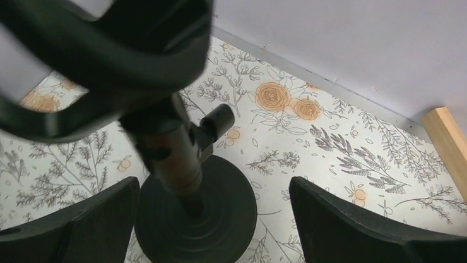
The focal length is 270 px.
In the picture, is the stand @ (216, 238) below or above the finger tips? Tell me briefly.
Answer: The stand @ (216, 238) appears below the finger tips in the picture.
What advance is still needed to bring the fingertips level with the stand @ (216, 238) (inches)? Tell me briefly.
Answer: 0.2 inches from the fingertips.
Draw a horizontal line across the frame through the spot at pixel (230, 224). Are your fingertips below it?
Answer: No.
